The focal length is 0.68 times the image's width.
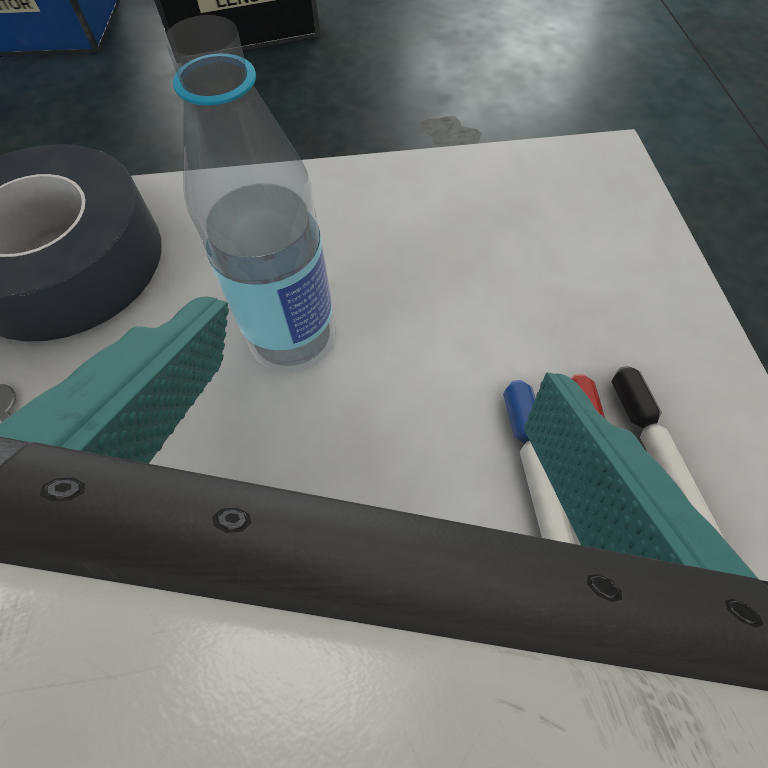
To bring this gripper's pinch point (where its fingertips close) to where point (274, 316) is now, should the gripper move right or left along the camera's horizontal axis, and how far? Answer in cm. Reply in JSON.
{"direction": "left", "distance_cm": 6.2}

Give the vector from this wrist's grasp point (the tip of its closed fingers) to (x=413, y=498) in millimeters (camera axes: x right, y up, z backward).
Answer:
(18, -74, -132)

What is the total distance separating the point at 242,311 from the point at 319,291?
46mm

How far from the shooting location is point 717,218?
68.63 inches

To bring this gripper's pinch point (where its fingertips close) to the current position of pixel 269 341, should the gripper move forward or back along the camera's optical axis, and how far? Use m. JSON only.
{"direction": "forward", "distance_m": 0.138}

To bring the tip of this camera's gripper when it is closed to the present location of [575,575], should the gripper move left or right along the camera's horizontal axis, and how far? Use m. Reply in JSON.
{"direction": "right", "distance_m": 0.026}

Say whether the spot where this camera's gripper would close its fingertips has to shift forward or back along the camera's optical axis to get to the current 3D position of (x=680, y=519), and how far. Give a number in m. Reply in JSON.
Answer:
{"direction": "back", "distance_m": 0.073}

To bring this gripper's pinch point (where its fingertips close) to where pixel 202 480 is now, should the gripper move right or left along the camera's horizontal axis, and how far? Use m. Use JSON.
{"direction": "left", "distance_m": 0.025}

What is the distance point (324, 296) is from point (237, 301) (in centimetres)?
5.2

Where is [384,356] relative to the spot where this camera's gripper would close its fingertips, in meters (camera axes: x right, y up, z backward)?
(0.000, 0.014, -0.181)

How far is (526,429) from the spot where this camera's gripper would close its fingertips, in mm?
56

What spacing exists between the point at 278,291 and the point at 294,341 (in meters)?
0.049

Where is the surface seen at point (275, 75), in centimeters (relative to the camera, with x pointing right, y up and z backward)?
(-44.7, 127.0, -217.6)

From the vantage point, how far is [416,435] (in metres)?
0.338

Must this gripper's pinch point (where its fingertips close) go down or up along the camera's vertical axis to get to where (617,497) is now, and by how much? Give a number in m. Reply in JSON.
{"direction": "down", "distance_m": 0.033}

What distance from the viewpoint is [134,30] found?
7.747ft

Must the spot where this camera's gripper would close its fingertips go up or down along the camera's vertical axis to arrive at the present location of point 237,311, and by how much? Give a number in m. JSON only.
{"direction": "up", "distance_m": 0.037}

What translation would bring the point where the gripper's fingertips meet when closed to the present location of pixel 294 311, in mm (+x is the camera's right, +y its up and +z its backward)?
(-51, 36, -117)

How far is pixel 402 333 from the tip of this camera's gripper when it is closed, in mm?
193

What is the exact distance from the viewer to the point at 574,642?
62 mm
